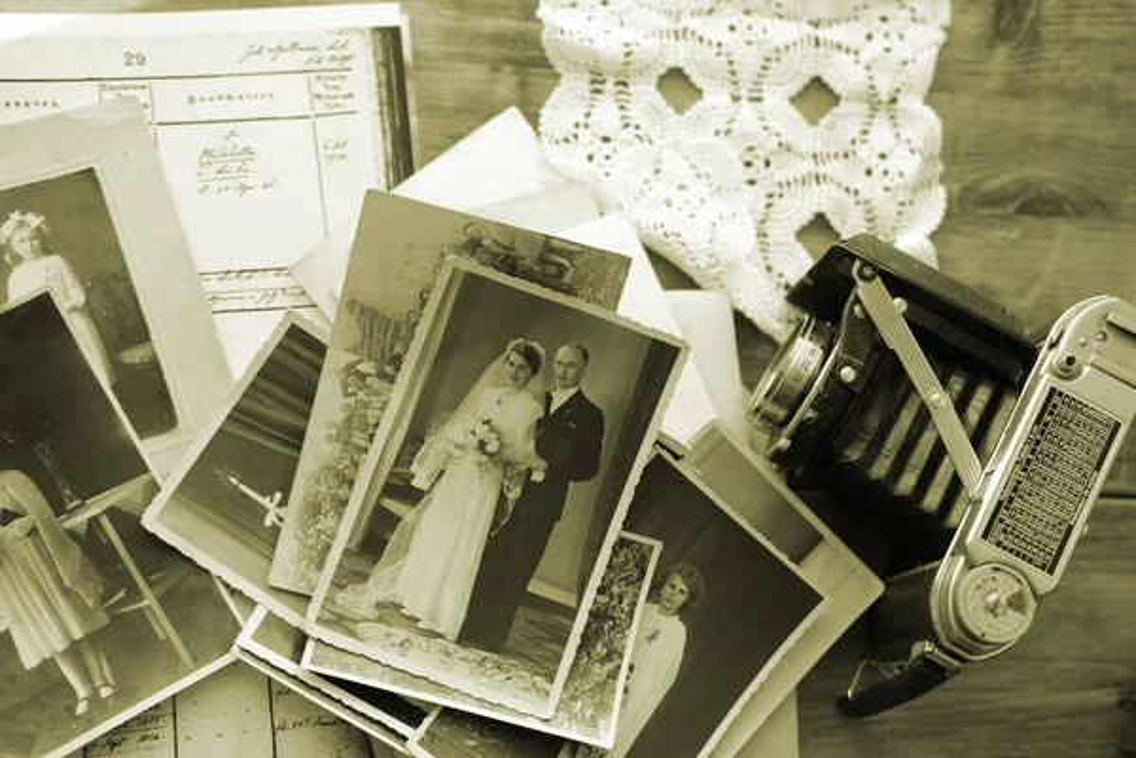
[request] How far is the wedding photograph @ 495,489 to the surface at 1051,112?
[reply] 253 mm
[request] Where along the depth axis is the wedding photograph @ 495,489, counting from the camera?
[reply] 510 mm
[request] how far is the camera lens @ 790,376 from the surface at 211,491 in real life
[reply] 197 mm
[request] How far away does the camera lens sit from the point where this was shot?
[reply] 486 mm
[request] What depth does the camera see the surface at 142,311 at?
[reply] 524 mm
